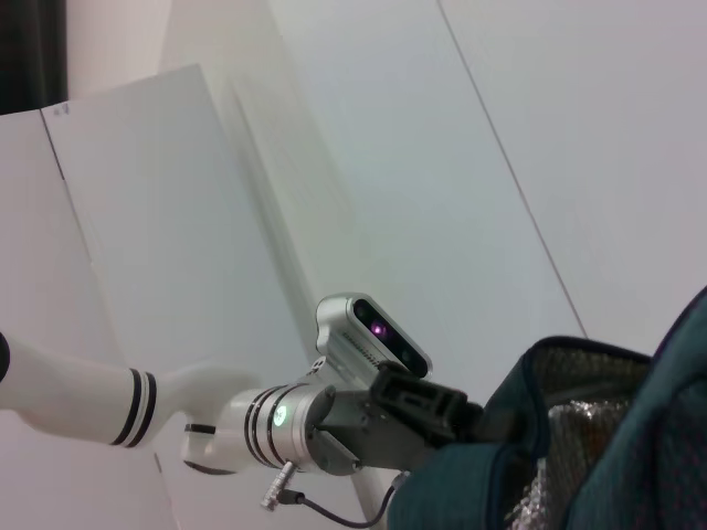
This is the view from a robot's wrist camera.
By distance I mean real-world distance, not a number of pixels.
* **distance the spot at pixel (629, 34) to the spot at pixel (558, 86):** 92 mm
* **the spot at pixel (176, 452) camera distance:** 1421 mm
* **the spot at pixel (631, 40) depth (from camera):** 564 mm
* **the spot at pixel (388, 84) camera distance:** 900 mm
